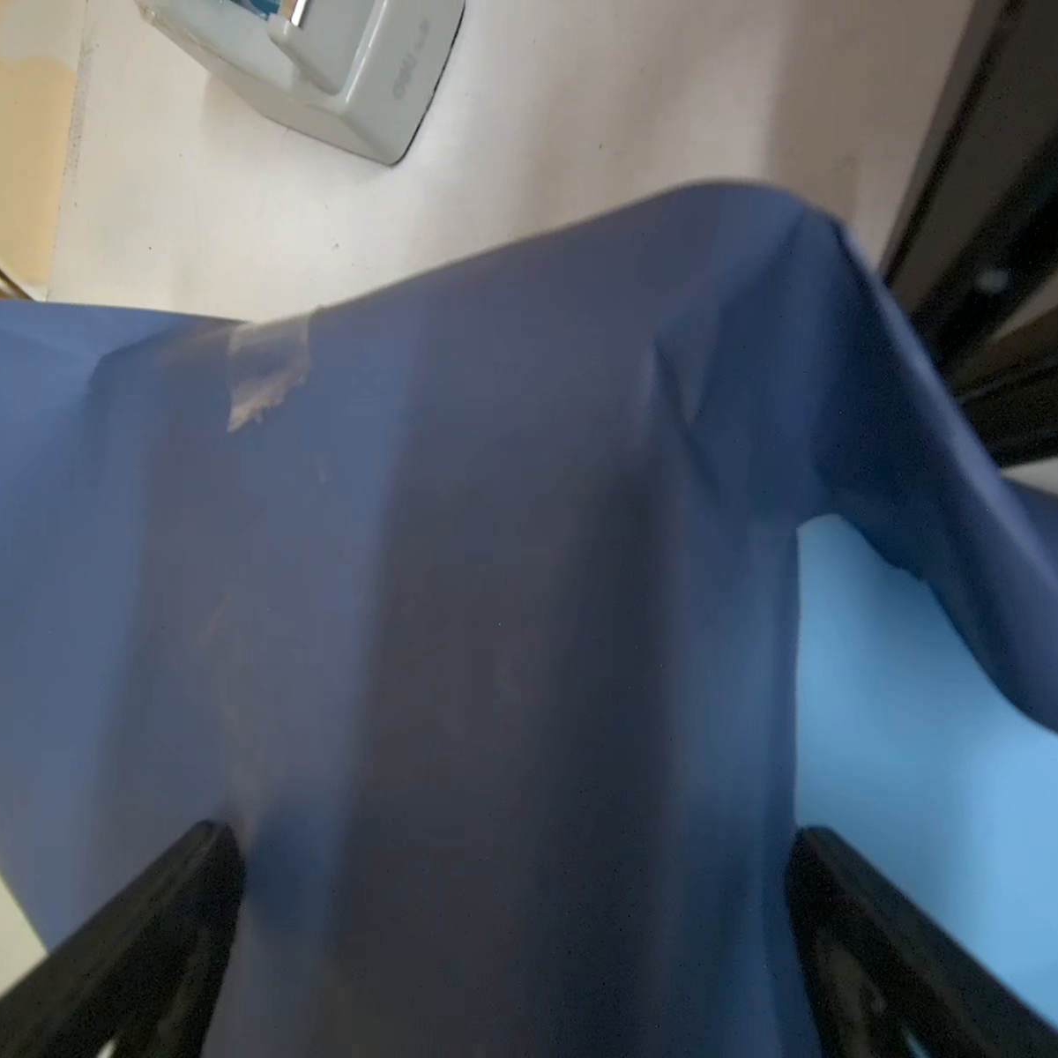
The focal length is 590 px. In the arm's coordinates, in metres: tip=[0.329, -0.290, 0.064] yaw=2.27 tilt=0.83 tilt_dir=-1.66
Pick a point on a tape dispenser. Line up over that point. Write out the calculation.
Tape dispenser: at (353, 84)
Where the gripper would land: (653, 781)
Offset right in the picture ≈ -0.074 m
Offset up in the picture ≈ 0.178 m
Picture right, in the arm's axes = (cos(yaw), sin(yaw)) = (cos(2.27), sin(2.27)) = (-0.644, 0.765)
Picture up, in the arm's axes = (-sin(yaw), cos(yaw)) = (-0.765, -0.644)
Move = offset right × picture right + offset up × picture up = -0.074 × (-0.644, 0.765) + 0.178 × (-0.765, -0.644) = (-0.089, -0.171) m
Goal = tip + move = (0.329, -0.290) + (-0.089, -0.171) = (0.240, -0.461) m
Distance to move = √((-0.089)² + (-0.171)²) = 0.193 m
Already lined up (within 0.02 m)? 0.193 ≥ 0.02, so no
